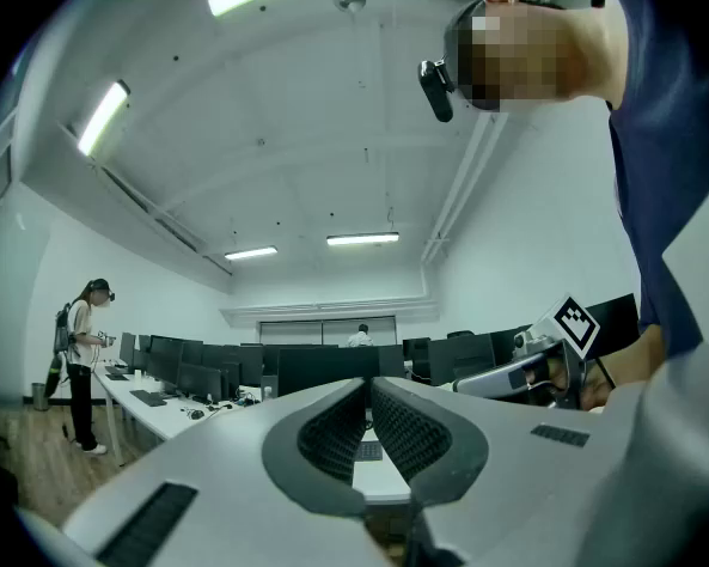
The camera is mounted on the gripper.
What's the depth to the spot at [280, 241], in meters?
3.789

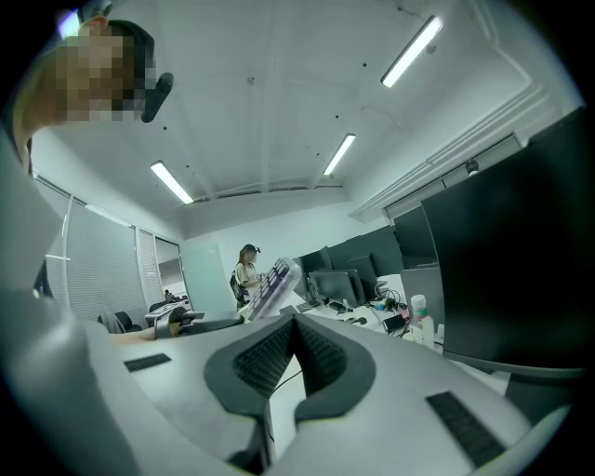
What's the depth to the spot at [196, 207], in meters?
3.314

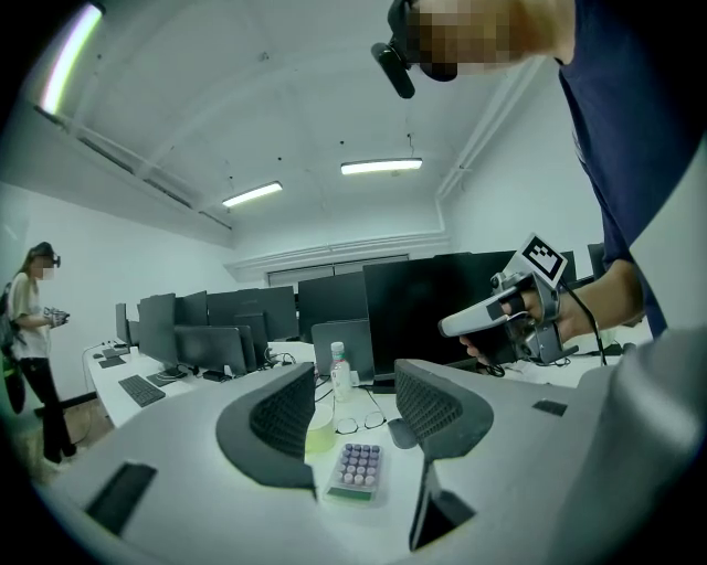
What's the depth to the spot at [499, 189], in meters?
1.777

